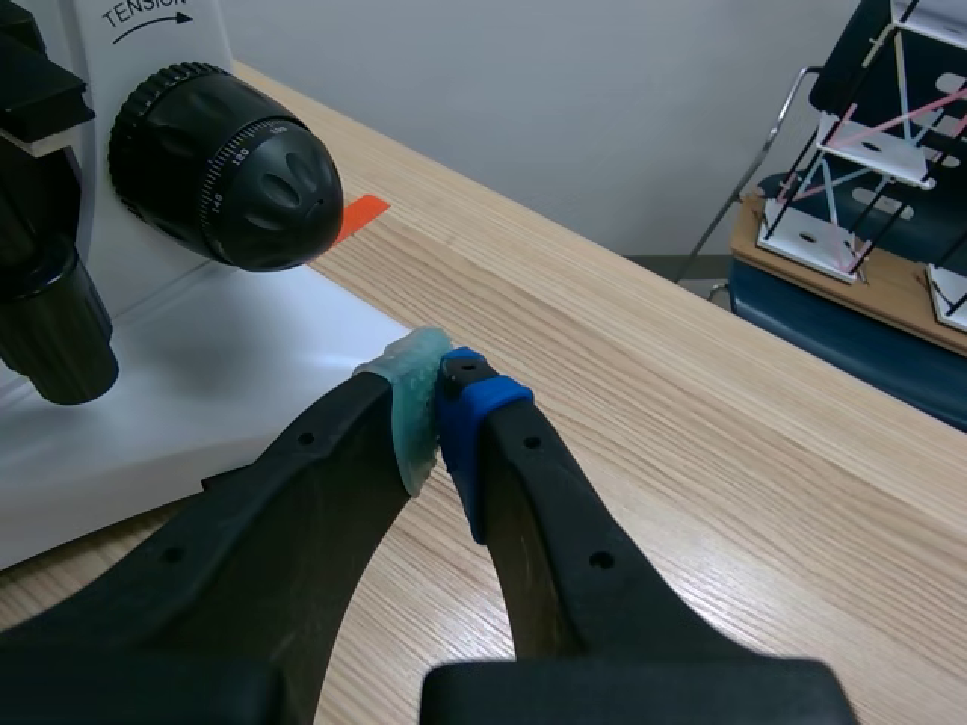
breadth of the larger ribbed black knob at pixel column 189, row 127 (mm): 71
the larger ribbed black knob at pixel column 189, row 127 camera distance (mm): 166
